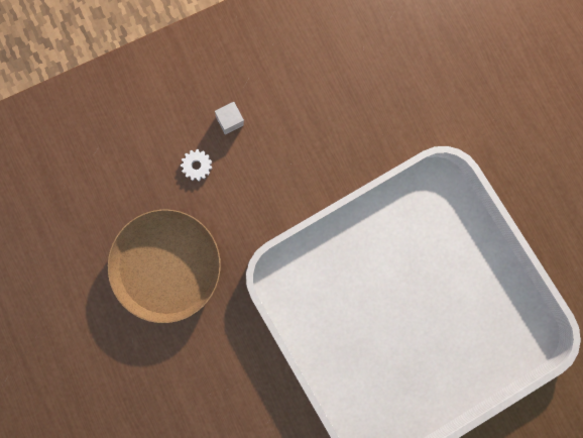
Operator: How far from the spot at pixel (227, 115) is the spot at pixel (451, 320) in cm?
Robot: 32
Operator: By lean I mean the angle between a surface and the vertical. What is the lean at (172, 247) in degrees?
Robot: 90
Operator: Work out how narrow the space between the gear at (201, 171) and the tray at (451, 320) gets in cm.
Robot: 10
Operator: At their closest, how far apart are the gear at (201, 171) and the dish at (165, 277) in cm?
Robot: 4
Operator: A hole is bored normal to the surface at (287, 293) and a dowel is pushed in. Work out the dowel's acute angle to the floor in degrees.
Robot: 90
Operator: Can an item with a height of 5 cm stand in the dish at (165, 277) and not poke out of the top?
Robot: No
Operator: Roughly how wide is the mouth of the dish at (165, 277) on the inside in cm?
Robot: 11
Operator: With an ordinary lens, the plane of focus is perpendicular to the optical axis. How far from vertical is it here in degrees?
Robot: 83
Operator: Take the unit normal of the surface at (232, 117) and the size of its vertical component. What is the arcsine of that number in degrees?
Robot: 89
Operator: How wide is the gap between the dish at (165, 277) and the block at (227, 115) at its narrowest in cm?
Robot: 10
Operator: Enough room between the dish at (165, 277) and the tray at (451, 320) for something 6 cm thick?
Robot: No
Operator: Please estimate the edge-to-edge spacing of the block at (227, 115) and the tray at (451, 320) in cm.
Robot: 12
